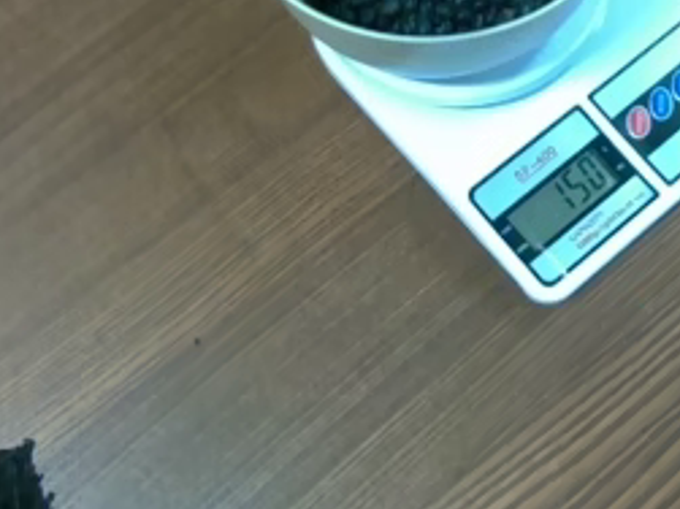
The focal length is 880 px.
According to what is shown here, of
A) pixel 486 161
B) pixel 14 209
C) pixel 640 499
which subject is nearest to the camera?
pixel 640 499

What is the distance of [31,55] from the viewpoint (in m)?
0.462

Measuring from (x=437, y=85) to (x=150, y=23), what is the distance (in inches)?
6.50

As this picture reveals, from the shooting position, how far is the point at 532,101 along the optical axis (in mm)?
387

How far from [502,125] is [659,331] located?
0.375ft

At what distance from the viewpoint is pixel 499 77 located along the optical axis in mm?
372

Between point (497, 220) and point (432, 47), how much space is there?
3.63 inches

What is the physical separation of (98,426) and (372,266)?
135 mm

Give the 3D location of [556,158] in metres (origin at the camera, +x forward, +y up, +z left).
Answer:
(0.380, 0.043, -0.096)

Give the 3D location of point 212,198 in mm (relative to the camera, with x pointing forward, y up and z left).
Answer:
(424, 27, 57)

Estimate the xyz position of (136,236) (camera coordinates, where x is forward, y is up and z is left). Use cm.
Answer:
(42.4, 0.9, 9.1)

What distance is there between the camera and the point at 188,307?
16.16 inches

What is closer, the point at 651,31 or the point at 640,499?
the point at 640,499

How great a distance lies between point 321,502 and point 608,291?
0.152 metres

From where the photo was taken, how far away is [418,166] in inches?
15.34

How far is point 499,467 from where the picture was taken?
36.9 cm

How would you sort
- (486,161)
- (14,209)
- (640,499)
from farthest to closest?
(14,209) > (486,161) > (640,499)

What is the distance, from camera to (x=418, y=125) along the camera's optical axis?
392 millimetres

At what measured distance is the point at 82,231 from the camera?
42.9 centimetres

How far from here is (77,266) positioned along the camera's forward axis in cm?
42.5

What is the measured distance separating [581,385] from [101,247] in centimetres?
22.6

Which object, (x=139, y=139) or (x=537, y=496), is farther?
(x=139, y=139)

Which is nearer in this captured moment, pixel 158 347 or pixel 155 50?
pixel 158 347
